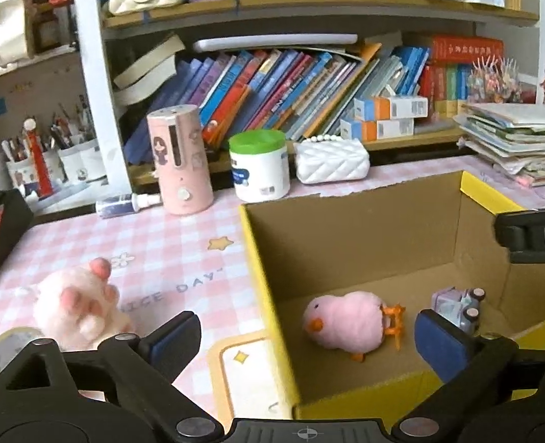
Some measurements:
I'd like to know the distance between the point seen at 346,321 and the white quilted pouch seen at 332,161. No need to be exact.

The segment joining the point seen at 346,321 and the white quilted pouch seen at 332,161 has a length of 378 millimetres.

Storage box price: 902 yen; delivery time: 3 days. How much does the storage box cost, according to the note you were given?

The storage box costs 902 yen.

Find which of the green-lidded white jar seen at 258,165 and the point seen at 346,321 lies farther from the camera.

Depth comparison of the green-lidded white jar seen at 258,165 and the point seen at 346,321: the farther is the green-lidded white jar.

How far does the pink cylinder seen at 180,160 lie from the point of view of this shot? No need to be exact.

The distance from the camera to the pink cylinder seen at 180,160 is 566 millimetres.

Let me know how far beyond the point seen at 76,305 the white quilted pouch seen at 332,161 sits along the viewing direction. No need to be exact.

The white quilted pouch seen at 332,161 sits deeper in the scene than the point seen at 76,305, by 355 millimetres.

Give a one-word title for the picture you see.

Toys

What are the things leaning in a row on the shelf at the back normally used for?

Reading

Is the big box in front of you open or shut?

The big box is open at the top.

